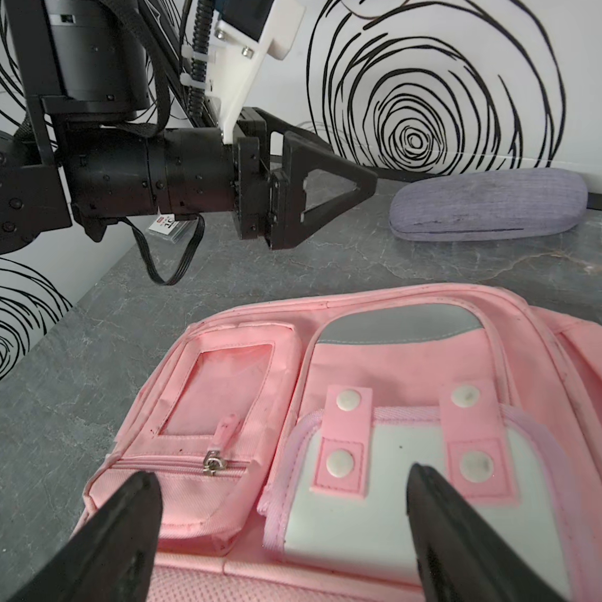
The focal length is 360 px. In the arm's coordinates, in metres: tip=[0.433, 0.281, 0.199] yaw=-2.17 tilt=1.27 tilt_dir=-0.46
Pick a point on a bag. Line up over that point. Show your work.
Bag: pixel (295, 402)
Spot straight below the gripper: (354, 542)
Offset right in the picture ≈ -0.033 m
Offset up in the picture ≈ 0.075 m
Picture right, in the arm's axes = (cos(yaw), sin(yaw)) = (cos(-2.17), sin(-2.17)) = (-0.564, -0.826)
Picture up, in the arm's axes = (-sin(yaw), cos(yaw)) = (0.826, -0.564)
Move = offset right × picture right + offset up × picture up = -0.033 × (-0.564, -0.826) + 0.075 × (0.826, -0.564) = (0.081, -0.015) m
Goal = tip + move = (0.433, 0.281) + (0.081, -0.015) = (0.514, 0.266) m
Distance to move = √(0.081² + (-0.015)²) = 0.082 m
Lined up to begin with (within 0.02 m)? 0.082 ≥ 0.02, so no
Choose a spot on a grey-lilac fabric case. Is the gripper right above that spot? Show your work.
Grey-lilac fabric case: pixel (507, 203)
Spot straight below the gripper: (354, 542)
Offset right in the picture ≈ 0.151 m
Offset up in the picture ≈ 0.226 m
Picture right, in the arm's axes = (cos(yaw), sin(yaw)) = (cos(-2.17), sin(-2.17)) = (-0.564, -0.826)
Picture up, in the arm's axes = (-sin(yaw), cos(yaw)) = (0.826, -0.564)
Move = offset right × picture right + offset up × picture up = 0.151 × (-0.564, -0.826) + 0.226 × (0.826, -0.564) = (0.102, -0.252) m
Goal = tip + move = (0.433, 0.281) + (0.102, -0.252) = (0.535, 0.029) m
Distance to move = √(0.102² + (-0.252)²) = 0.272 m
Lined up (within 0.02 m)? 0.272 ≥ 0.02, so no
